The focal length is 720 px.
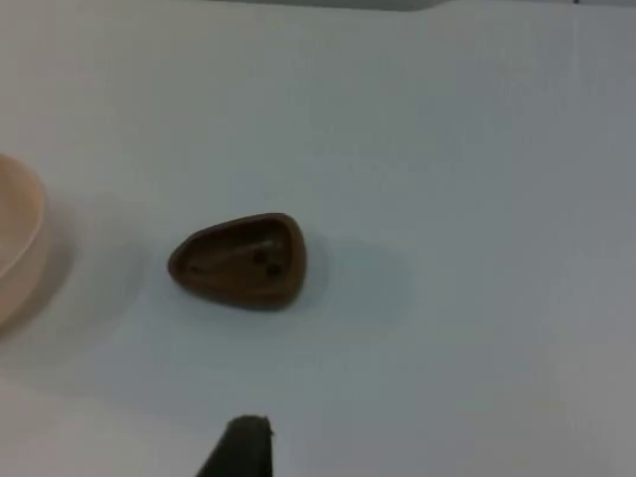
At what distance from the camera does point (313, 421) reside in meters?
0.425

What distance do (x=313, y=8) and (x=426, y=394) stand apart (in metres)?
0.447

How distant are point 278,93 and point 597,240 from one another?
295 mm

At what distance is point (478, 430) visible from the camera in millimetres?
417

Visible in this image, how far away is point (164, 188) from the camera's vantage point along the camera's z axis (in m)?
0.569

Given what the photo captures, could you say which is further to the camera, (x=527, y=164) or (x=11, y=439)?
(x=527, y=164)

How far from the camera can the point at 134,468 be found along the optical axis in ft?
1.346

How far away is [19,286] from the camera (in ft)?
1.469

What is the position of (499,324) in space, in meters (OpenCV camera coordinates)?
(0.117, 0.055, 0.467)

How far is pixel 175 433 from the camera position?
1.390ft

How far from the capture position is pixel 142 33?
0.719m

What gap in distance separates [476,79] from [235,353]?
34.0cm

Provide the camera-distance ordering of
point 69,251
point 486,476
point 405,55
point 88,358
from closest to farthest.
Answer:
1. point 486,476
2. point 88,358
3. point 69,251
4. point 405,55

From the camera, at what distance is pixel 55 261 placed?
52.2 centimetres

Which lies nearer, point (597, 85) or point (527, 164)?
point (527, 164)

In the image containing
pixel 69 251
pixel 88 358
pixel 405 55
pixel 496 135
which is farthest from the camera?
pixel 405 55

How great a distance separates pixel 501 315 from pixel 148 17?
0.479 meters

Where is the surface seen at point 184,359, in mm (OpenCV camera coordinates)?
(-85, 78, 458)

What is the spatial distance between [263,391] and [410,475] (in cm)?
10.1

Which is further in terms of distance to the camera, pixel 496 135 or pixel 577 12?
pixel 577 12

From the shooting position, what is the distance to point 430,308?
0.477 m

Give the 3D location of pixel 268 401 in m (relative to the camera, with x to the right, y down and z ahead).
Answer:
(-0.030, 0.099, 0.435)

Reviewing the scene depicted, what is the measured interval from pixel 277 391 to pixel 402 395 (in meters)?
0.076
